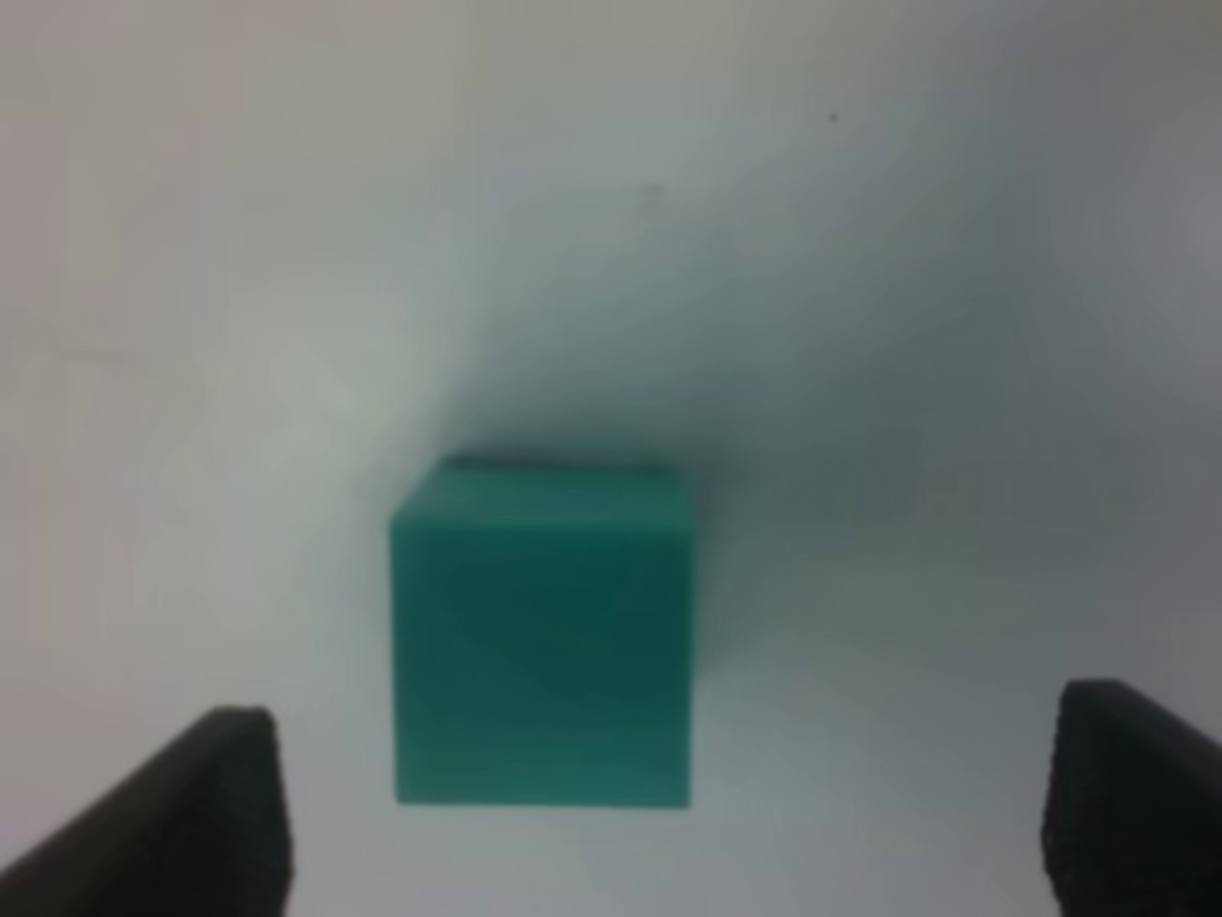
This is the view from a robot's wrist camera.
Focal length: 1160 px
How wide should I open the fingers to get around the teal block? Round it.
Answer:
I'd estimate 0.04 m.
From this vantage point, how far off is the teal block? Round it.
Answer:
Estimated at 0.15 m.
